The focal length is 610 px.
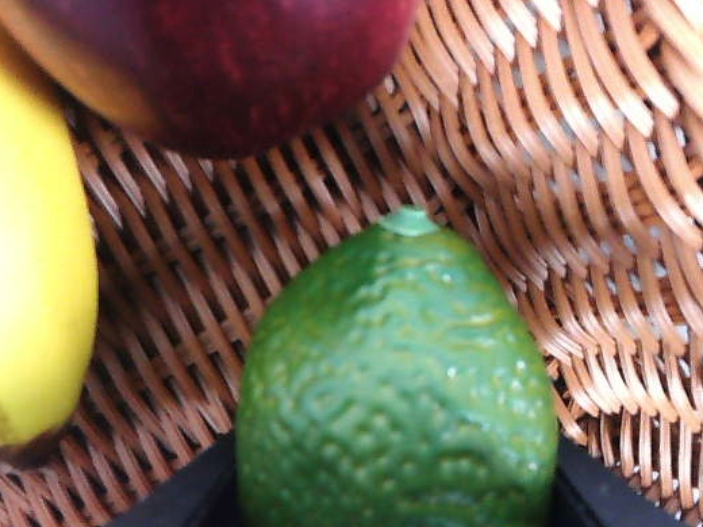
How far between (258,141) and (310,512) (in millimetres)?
55

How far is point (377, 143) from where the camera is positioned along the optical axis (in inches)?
5.24

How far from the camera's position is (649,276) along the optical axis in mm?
107

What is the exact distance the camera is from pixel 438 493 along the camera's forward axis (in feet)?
0.252

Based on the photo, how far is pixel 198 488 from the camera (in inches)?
3.64

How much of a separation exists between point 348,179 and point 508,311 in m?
0.057

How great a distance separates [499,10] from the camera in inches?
4.17

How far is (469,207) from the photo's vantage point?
13.4 centimetres

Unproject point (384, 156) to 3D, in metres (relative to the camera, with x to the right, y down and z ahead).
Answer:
(0.007, -0.023, 0.134)

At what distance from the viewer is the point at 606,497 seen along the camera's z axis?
83 millimetres

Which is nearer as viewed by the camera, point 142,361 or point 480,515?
point 480,515

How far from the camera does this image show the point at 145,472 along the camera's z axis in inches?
5.81

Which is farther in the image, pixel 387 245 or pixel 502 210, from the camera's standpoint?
pixel 502 210

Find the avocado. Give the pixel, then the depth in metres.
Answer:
(396, 416), 0.076 metres

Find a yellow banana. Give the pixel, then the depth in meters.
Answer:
(11, 254), 0.100 meters

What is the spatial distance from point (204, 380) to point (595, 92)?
101 mm

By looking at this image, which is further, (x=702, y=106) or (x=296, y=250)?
(x=296, y=250)

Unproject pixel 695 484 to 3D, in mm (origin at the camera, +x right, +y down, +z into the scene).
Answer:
(71, 46, 122)

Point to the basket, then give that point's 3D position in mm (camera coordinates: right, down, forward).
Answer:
[653,226], at (51, -6, 101)

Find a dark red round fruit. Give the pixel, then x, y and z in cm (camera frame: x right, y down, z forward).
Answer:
(208, 37), at (-1.8, -2.8, 7.9)

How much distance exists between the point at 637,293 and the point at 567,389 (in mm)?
37
